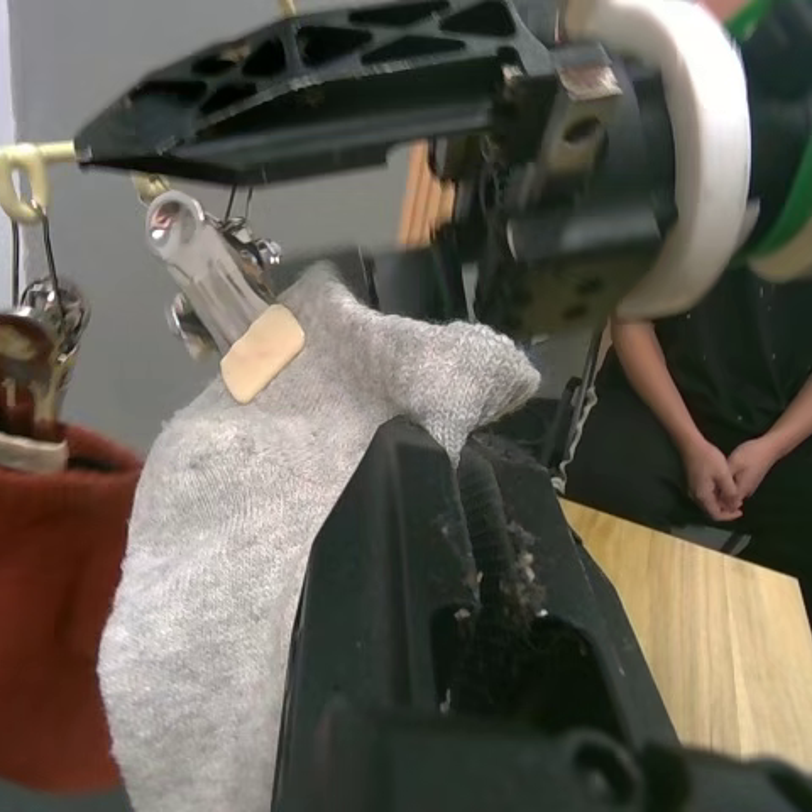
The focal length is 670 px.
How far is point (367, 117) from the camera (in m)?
0.099
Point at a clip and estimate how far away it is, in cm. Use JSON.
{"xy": [212, 288], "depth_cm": 14.6}
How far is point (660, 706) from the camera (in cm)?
6.1
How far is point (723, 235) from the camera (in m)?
0.126
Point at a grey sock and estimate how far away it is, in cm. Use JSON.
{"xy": [281, 557], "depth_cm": 10.0}
